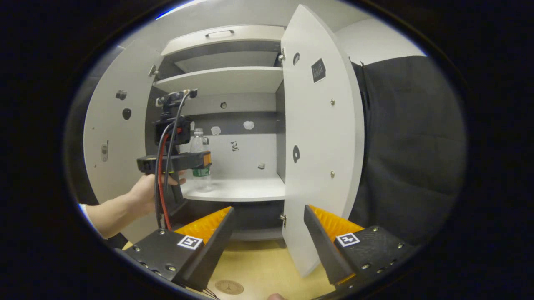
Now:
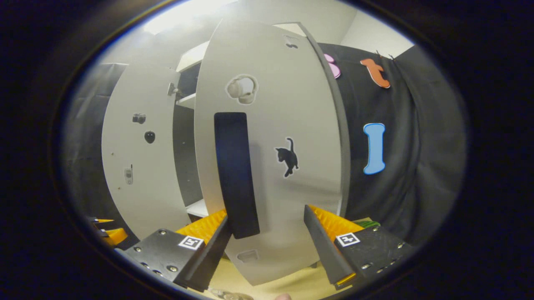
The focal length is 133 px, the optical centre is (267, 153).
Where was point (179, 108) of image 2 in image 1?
[154, 90]
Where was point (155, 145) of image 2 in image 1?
[130, 122]
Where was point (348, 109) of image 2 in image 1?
hidden
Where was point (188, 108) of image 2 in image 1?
[161, 90]
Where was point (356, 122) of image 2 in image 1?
hidden
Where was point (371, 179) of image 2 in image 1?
hidden
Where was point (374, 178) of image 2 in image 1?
hidden
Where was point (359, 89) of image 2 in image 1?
hidden
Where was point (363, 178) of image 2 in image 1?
hidden
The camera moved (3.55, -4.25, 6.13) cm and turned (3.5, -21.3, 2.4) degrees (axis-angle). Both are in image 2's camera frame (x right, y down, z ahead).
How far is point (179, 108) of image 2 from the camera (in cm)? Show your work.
In image 1: (154, 90)
Lens distortion: too large to triangulate
Depth by eye: about 39.8 cm
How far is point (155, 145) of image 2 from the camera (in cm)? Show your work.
In image 1: (130, 122)
Lens distortion: too large to triangulate
Depth by eye: about 29.2 cm
